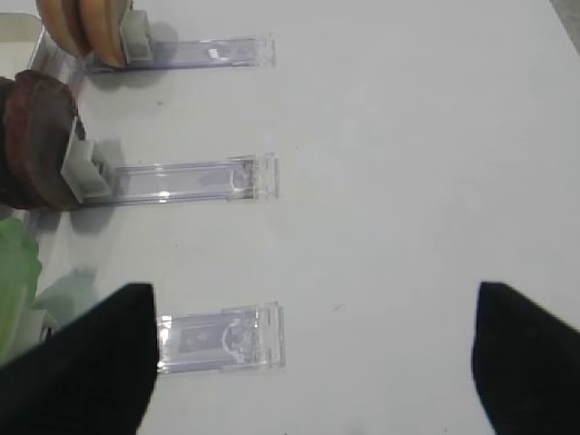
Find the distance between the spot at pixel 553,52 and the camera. 47.1 centimeters from the camera.
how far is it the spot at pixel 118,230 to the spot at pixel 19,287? I'd say 9.1 centimeters.
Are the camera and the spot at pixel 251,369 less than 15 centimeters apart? no
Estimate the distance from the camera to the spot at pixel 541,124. Roughly 42.3 centimeters from the viewpoint.
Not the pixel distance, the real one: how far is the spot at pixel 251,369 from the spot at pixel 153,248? Close to 11.1 centimeters.
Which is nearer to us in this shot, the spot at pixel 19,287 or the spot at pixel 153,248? The spot at pixel 19,287 sits closer.
